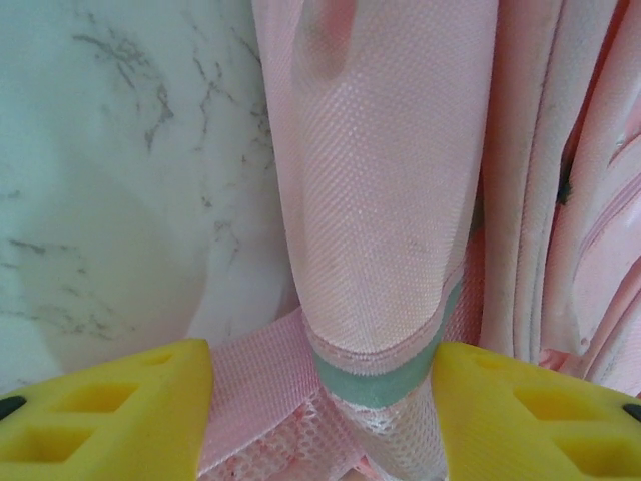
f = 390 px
Operator: Depth of the pink woven strap at [386, 200] from the viewer? Answer in a sentence.
Robot: In camera coordinates, the pink woven strap at [386, 200] has a depth of 2.7 inches.
Operator: What's the camera's distance to pixel [341, 321]? Answer in a sentence.
Robot: The range from the camera to pixel [341, 321] is 3.1 inches.
Operator: Judging by depth only, is pixel [277, 265] nearer to the viewer than pixel [241, 362]?
Robot: No.
Operator: At what distance from the camera does pixel [257, 124] appear? Answer in a sentence.
Robot: The camera sees pixel [257, 124] at a depth of 4.3 inches.
Operator: What's the z-distance of pixel [227, 295] from the camera? Answer in a sentence.
Robot: The z-distance from the camera to pixel [227, 295] is 4.6 inches.
Operator: need distance the pink woven strap at [386, 200] to pixel [257, 124]
Answer in a sentence.
Robot: The Euclidean distance from the pink woven strap at [386, 200] to pixel [257, 124] measures 2.2 inches.
Operator: Give me the depth of pixel [275, 402]. Answer in a sentence.
Robot: The photo places pixel [275, 402] at a depth of 4.2 inches.
